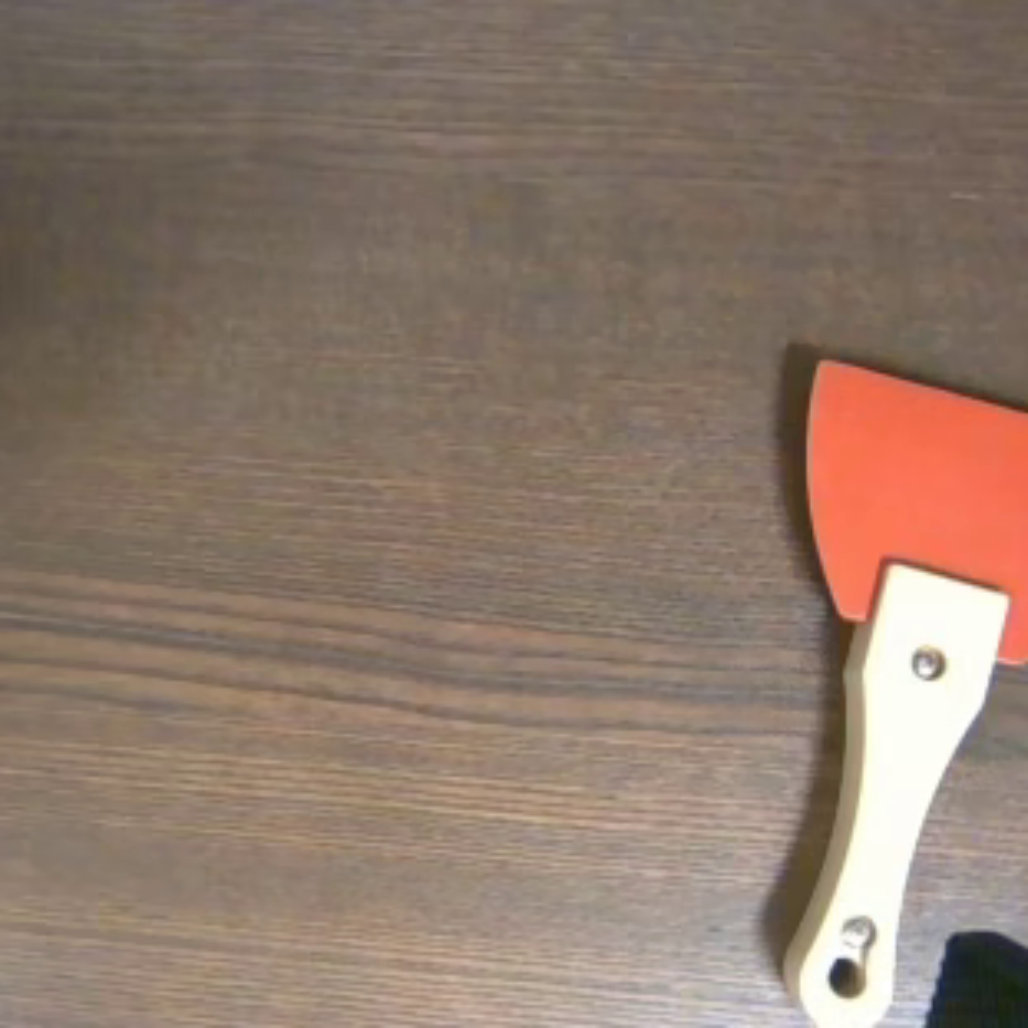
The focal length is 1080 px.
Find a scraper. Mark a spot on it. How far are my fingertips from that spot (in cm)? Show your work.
Where the fingertips would meet: at (404, 982), depth ≈ 9.5 cm
Scraper: at (980, 504), depth ≈ 30.2 cm
Forward = object depth − fingertip depth = 30.2 − 9.5 = 20.7 cm
Right of the fingertips ≈ 16.2 cm
Down from the fingertips ≈ -5.9 cm
Total distance = √(forward² + right² + down²) = √(20.7² + 16.2² + (-5.9)²) = 26.9 cm
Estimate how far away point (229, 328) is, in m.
0.334
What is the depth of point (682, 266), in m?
0.330
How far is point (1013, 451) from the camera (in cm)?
30.4
